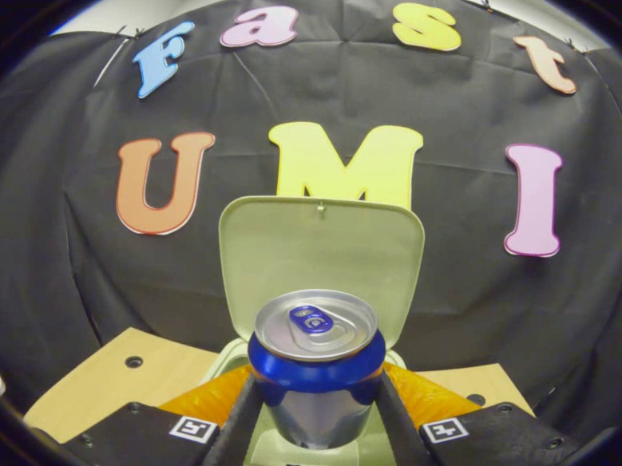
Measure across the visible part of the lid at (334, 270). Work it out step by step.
Physical size ≈ 19.2 cm
Opposite edges: (221, 264), (416, 276)
Apparent size = √((416 - 221)² + (276 - 264)²) = 195 px
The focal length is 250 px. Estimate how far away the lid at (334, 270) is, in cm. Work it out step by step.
Distance = focal length × physical size / apparent size = 250 × 19.2 / 195 = 24.6 cm
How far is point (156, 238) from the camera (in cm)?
55.2
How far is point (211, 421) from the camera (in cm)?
7.0
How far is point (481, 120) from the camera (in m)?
0.425
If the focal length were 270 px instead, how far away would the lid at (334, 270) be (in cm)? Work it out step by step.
Distance = focal length × physical size / apparent size = 270 × 19.2 / 195 = 26.6 cm
